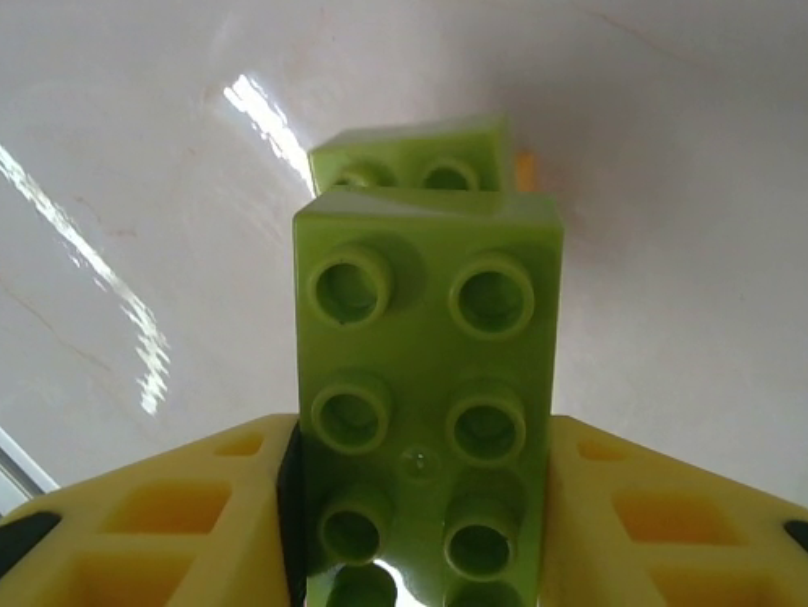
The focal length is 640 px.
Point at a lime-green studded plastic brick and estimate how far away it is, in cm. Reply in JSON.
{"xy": [425, 289], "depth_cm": 7.5}
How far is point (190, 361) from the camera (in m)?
0.203
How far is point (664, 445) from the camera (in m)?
0.170
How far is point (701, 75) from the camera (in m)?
0.139
